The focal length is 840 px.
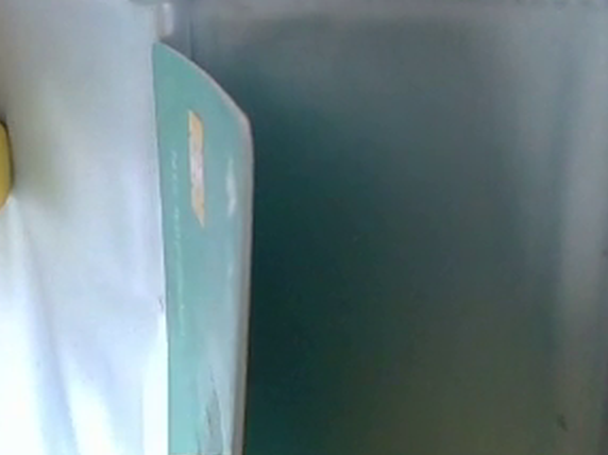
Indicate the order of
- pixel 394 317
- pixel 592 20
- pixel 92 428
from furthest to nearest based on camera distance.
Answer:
pixel 92 428 → pixel 394 317 → pixel 592 20

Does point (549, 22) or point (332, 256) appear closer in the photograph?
point (549, 22)

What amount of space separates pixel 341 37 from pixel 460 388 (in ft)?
0.13

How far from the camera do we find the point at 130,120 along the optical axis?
4.56 inches

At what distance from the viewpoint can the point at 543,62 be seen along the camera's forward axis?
0.08 meters

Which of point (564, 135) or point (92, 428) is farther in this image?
point (92, 428)

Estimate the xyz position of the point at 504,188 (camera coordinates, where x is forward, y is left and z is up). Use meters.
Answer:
(0.082, -0.019, 0.004)

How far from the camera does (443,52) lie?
0.272 ft

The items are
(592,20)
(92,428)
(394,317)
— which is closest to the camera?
(592,20)

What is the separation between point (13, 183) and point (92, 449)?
4.8 centimetres

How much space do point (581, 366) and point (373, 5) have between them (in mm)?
41

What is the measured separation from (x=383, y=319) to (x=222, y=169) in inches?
1.09

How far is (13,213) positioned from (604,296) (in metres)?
0.10

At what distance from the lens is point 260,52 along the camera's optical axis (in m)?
0.10

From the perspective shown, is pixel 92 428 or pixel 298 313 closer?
pixel 298 313

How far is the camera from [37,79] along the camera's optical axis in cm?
13.0

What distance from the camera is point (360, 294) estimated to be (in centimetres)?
9.7

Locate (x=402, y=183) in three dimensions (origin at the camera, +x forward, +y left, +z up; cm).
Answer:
(9.0, -1.0, 0.5)

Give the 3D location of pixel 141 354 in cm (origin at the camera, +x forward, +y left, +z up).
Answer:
(12.6, 2.5, -1.9)

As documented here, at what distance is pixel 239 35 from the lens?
0.10 metres

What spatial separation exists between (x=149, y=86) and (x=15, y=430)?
0.276 feet

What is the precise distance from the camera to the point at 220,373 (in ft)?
0.27

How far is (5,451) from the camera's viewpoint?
165 mm
